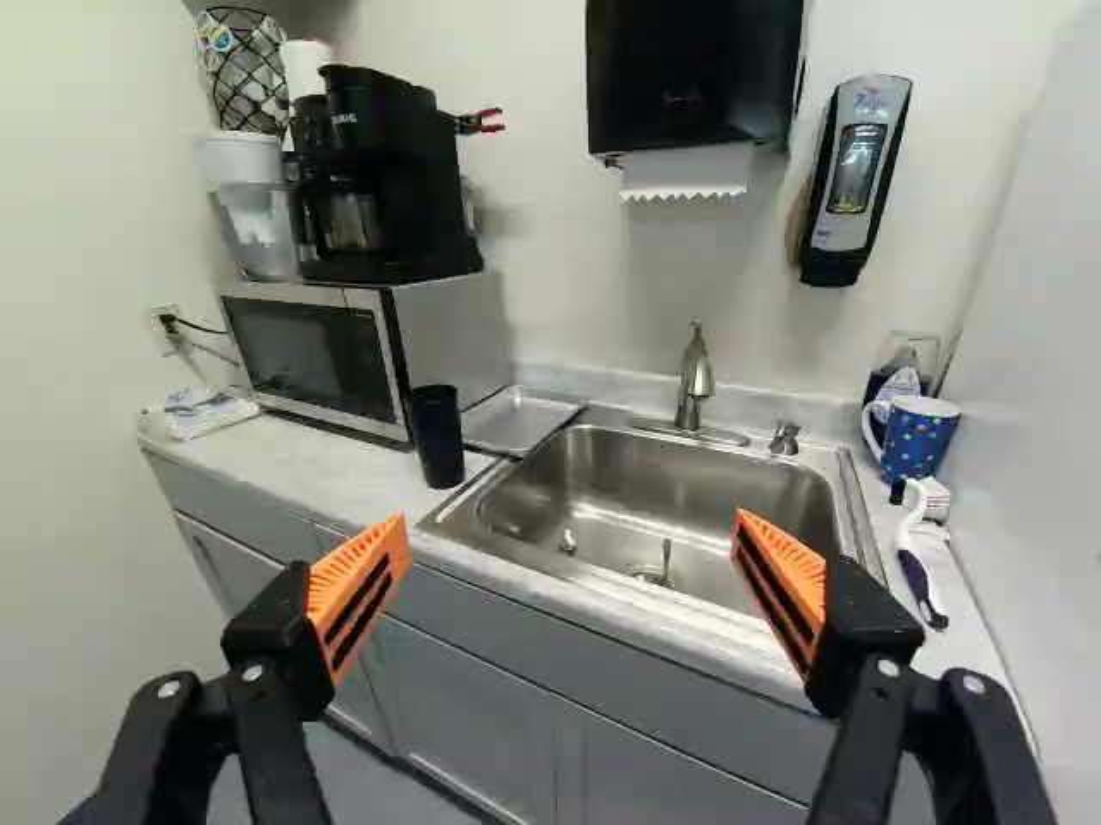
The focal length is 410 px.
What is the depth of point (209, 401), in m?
0.90
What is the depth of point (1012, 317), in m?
0.49
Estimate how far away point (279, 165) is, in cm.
73.6
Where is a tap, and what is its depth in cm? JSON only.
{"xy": [697, 378], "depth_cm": 62.6}
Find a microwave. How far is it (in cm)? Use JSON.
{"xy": [338, 356], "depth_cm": 74.1}
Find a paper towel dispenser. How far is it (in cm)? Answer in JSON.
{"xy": [690, 73], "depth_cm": 52.3}
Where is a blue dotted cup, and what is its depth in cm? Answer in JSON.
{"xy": [922, 421], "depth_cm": 59.1}
